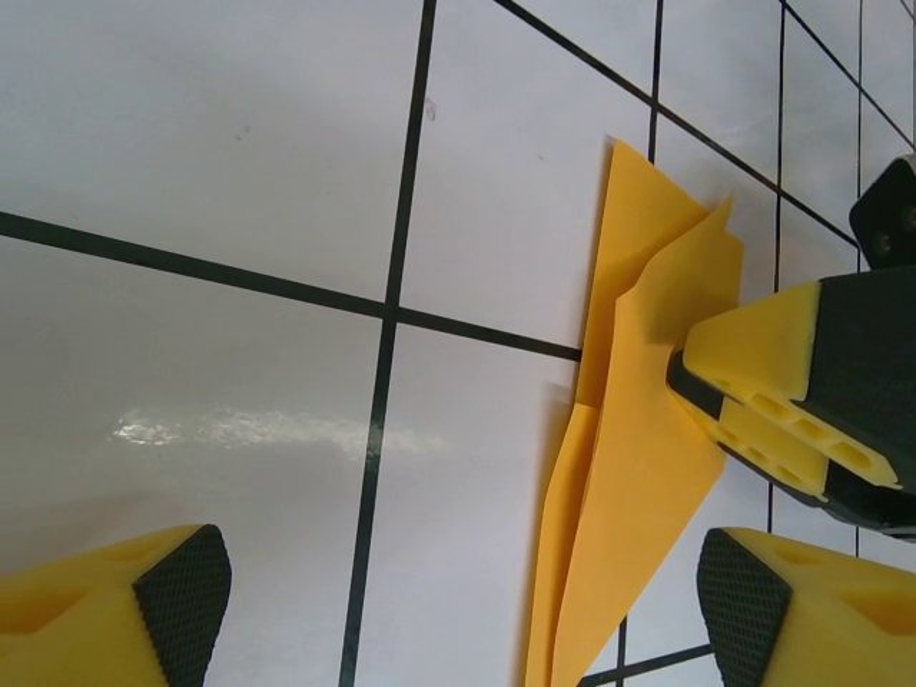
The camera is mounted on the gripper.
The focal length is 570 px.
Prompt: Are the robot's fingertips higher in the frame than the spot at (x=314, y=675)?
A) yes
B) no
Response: A

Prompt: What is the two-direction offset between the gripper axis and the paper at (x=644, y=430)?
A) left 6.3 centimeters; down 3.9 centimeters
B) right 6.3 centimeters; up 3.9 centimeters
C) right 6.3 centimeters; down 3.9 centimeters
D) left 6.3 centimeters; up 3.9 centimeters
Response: C

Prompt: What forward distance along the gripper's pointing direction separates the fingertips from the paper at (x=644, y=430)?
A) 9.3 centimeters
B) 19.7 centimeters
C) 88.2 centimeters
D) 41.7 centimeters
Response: A

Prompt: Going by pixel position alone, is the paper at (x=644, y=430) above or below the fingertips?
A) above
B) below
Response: A

